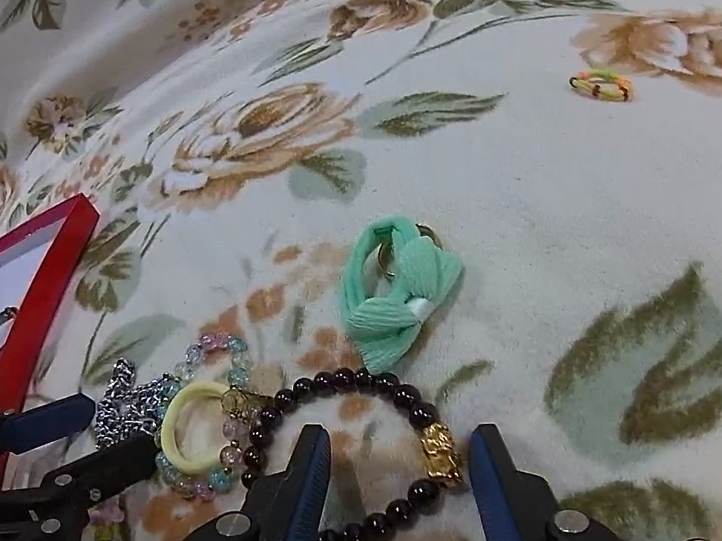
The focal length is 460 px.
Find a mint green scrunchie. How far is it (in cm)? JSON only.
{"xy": [395, 294], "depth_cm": 14.4}
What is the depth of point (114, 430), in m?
0.176
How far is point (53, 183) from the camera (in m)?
0.421
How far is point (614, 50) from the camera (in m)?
0.194
